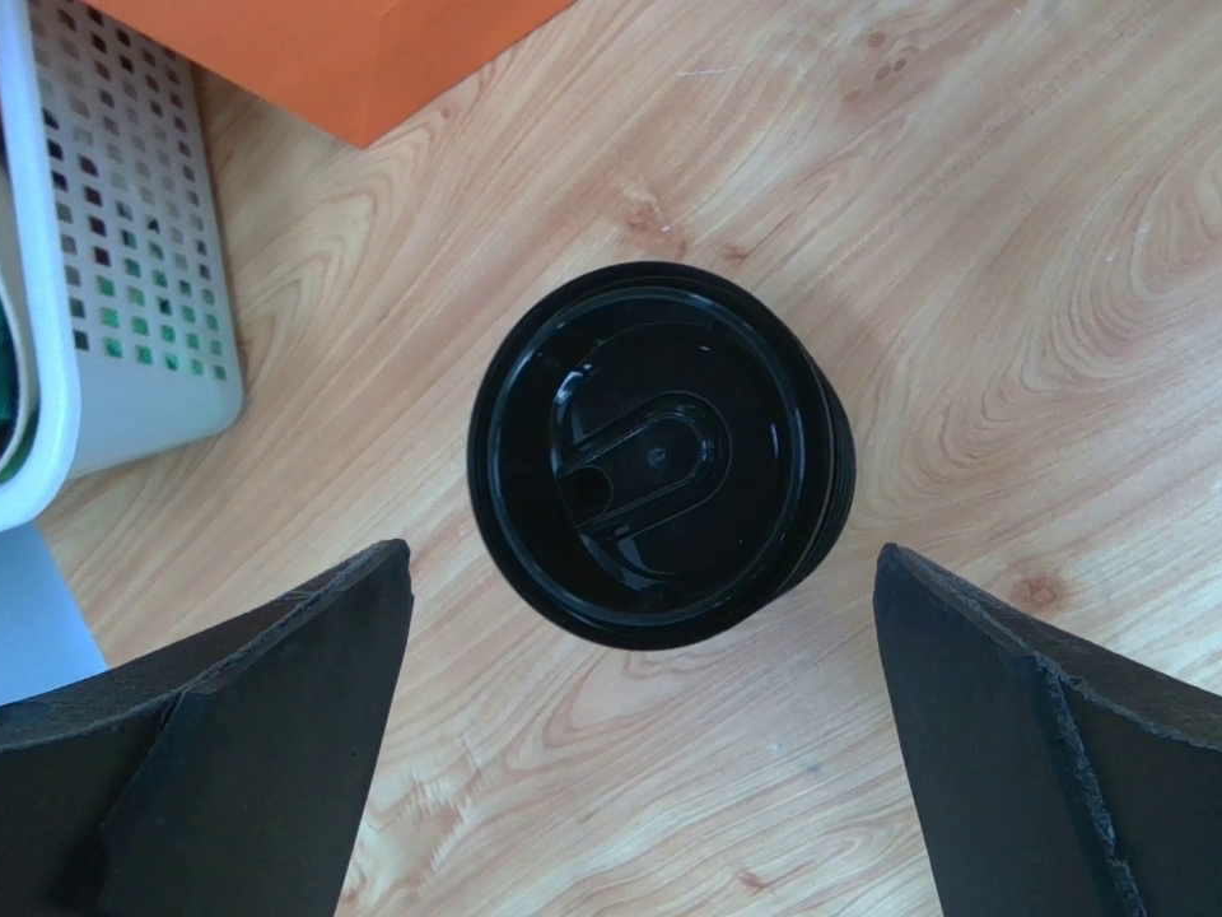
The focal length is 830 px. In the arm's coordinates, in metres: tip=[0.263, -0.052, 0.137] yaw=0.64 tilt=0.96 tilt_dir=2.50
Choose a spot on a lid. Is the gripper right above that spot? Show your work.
Lid: pixel (652, 450)
Where the gripper would land: (727, 552)
Offset right in the picture ≈ -0.021 m
Offset up in the picture ≈ 0.025 m
Picture right, in the arm's axes = (cos(yaw), sin(yaw)) = (cos(0.64), sin(0.64)) = (0.802, 0.597)
Picture up, in the arm's axes = (-sin(yaw), cos(yaw)) = (-0.597, 0.802)
Move = offset right × picture right + offset up × picture up = -0.021 × (0.802, 0.597) + 0.025 × (-0.597, 0.802) = (-0.032, 0.008) m
Goal = tip + move = (0.263, -0.052) + (-0.032, 0.008) = (0.231, -0.044) m
Distance to move = √((-0.032)² + 0.008²) = 0.033 m
Lined up (within 0.02 m)? 0.033 ≥ 0.02, so no
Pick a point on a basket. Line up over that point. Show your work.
Basket: pixel (126, 248)
Where the gripper would land: (727, 552)
Offset right in the picture ≈ -0.219 m
Offset up in the picture ≈ 0.097 m
Picture right, in the arm's axes = (cos(yaw), sin(yaw)) = (cos(0.64), sin(0.64)) = (0.802, 0.597)
Picture up, in the arm's axes = (-sin(yaw), cos(yaw)) = (-0.597, 0.802)
Move = offset right × picture right + offset up × picture up = -0.219 × (0.802, 0.597) + 0.097 × (-0.597, 0.802) = (-0.234, -0.053) m
Goal = tip + move = (0.263, -0.052) + (-0.234, -0.053) = (0.029, -0.105) m
Distance to move = √((-0.234)² + (-0.053)²) = 0.240 m
Lined up before the move (within 0.02 m)? 0.240 ≥ 0.02, so no
